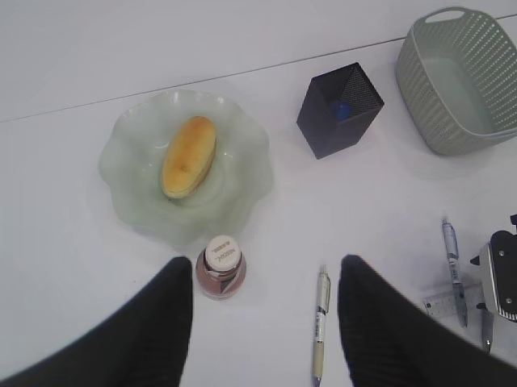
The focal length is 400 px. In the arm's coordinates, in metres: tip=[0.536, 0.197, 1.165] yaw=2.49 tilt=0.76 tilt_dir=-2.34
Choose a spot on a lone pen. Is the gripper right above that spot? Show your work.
Lone pen: at (322, 323)
Going straight down, the gripper lands at: (223, 327)
Error right in the image ~ 0.122 m
Error up in the image ~ 0.006 m
Image right, in the arm's axes = (cos(yaw), sin(yaw)) = (cos(2.49), sin(2.49)) = (-0.795, 0.606)
Image up, in the arm's axes = (-sin(yaw), cos(yaw)) = (-0.606, -0.795)
Move = error right * image right + error up * image up = 0.122 * (-0.795, 0.606) + 0.006 * (-0.606, -0.795) = (-0.101, 0.069) m
Goal = tip + move = (0.536, 0.197) + (-0.101, 0.069) = (0.435, 0.266) m
Length of the move = sqrt((-0.101)**2 + 0.069**2) = 0.122 m
Lined up (within 0.02 m)? 0.122 >= 0.02, so no
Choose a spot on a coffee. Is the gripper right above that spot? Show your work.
Coffee: at (220, 267)
Going straight down, the gripper lands at: (223, 327)
Error right in the image ~ -0.010 m
Error up in the image ~ 0.046 m
Image right, in the arm's axes = (cos(yaw), sin(yaw)) = (cos(2.49), sin(2.49)) = (-0.795, 0.606)
Image up, in the arm's axes = (-sin(yaw), cos(yaw)) = (-0.606, -0.795)
Move = error right * image right + error up * image up = -0.010 * (-0.795, 0.606) + 0.046 * (-0.606, -0.795) = (-0.020, -0.043) m
Goal = tip + move = (0.536, 0.197) + (-0.020, -0.043) = (0.516, 0.154) m
Length of the move = sqrt((-0.020)**2 + (-0.043)**2) = 0.047 m
Lined up (within 0.02 m)? 0.047 >= 0.02, so no
